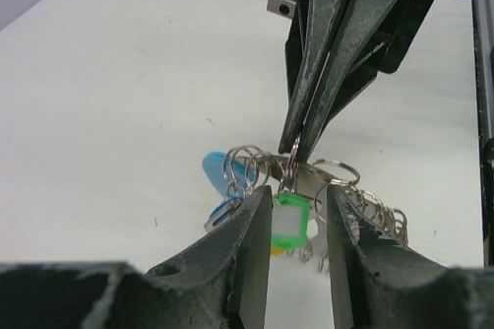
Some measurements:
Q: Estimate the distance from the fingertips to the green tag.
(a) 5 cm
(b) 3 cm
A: (b) 3 cm
